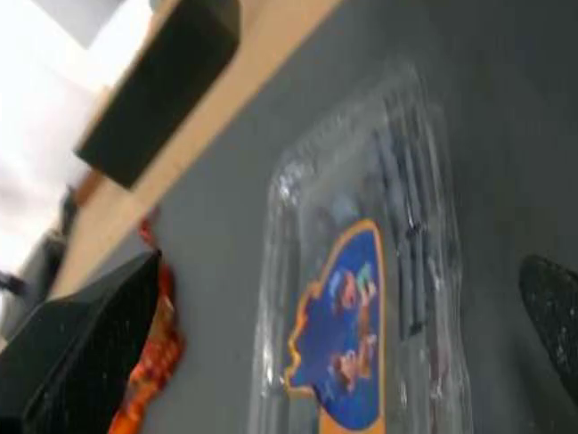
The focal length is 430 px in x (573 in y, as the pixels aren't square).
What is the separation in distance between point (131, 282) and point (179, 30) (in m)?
0.420

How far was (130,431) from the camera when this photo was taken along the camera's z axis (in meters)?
0.333

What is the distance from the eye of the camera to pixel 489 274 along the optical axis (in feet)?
0.604

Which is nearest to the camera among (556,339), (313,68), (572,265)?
(556,339)

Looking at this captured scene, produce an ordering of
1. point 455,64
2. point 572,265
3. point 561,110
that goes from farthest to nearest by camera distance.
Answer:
point 455,64 → point 561,110 → point 572,265

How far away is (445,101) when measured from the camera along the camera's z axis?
0.244 meters

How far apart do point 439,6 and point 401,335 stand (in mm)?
172

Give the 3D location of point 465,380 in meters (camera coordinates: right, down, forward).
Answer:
(0.073, 0.051, 0.174)

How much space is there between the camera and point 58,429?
0.074m

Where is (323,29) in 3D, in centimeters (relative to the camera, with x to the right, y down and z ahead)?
(3.1, -12.3, 38.5)

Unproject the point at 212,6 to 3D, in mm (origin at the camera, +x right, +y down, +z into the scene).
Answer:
(-83, -171, 479)

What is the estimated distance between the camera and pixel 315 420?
0.720ft

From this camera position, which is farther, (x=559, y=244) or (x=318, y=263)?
(x=318, y=263)

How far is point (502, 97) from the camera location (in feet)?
0.710

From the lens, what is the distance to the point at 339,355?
22.4 cm

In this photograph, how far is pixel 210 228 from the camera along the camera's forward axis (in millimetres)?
392

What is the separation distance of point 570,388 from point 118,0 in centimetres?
79.8

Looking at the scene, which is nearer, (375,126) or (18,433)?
(18,433)

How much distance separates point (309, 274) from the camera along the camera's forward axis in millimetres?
268

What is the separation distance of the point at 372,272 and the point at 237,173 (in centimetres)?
19.5

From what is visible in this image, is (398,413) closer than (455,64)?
Yes

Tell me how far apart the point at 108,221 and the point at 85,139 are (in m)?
0.114

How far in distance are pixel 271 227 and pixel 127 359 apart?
0.222m
